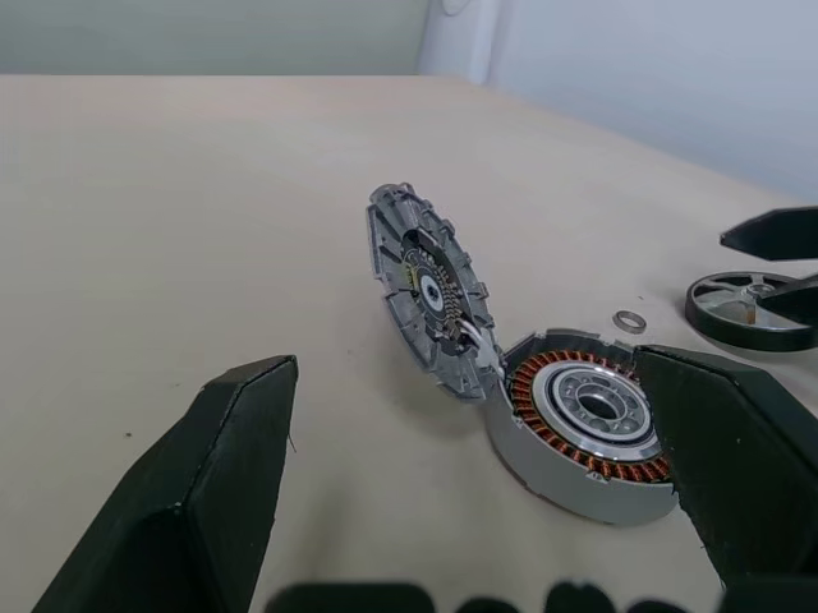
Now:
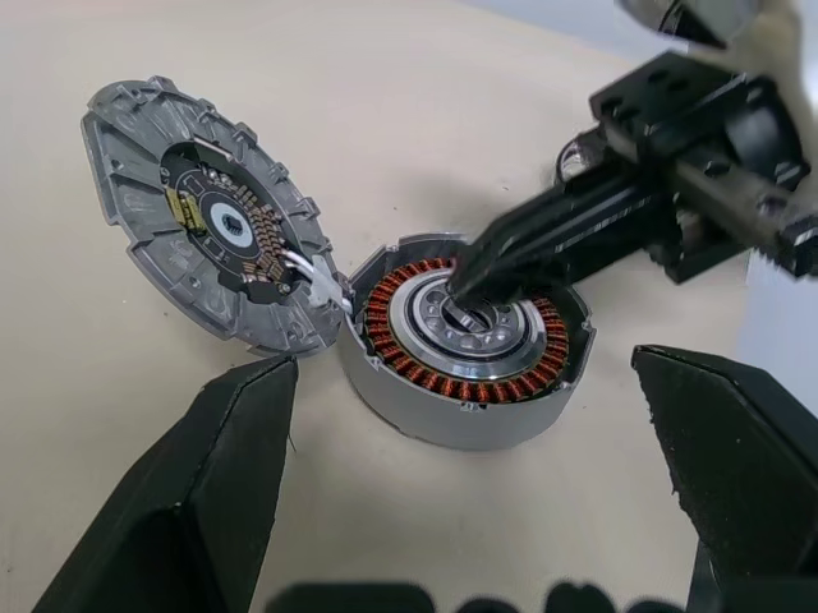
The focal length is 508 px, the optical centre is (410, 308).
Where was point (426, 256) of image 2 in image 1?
[567, 347]
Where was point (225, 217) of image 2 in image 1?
[428, 286]
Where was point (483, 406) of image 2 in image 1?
[607, 478]
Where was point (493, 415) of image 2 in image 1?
[615, 489]
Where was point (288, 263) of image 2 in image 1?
[462, 330]
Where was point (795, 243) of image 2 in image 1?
out of view
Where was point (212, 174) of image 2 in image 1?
[424, 254]
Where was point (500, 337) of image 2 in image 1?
[626, 428]
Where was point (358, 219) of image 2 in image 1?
[507, 307]
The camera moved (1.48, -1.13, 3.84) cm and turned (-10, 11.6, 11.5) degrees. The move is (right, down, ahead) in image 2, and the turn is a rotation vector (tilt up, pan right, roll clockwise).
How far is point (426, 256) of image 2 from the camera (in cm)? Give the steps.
Match in image 1: (567, 347)
Lens distortion: small
Without the rotation = (567, 347) rotated by (10, -11.6, -11.5) degrees = (456, 238)
Parallax in x = 456 - 426 = 30 px
Pixels from centre = 456 - 410 = 46 px
Depth = (focal length * move right - pixels from centre * move ahead) / parallax = (508 * 1.48 - 46 * 3.84) / 30 = (751.84 - 176.64) / 30 = 575.2 / 30 = 19.2 cm
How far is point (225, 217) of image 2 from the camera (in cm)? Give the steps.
Match in image 1: (428, 286)
Lens distortion: small
Without the rotation = (428, 286) rotated by (10, -11.6, -11.5) degrees = (310, 202)
Parallax in x = 310 - 225 = 85 px
Pixels from centre = 310 - 410 = -100 px
Depth = (focal length * move right - pixels from centre * move ahead) / parallax = (508 * 1.48 - (-100) * 3.84) / 85 = (751.84 - (-384)) / 85 = 1135.84 / 85 = 13.4 cm
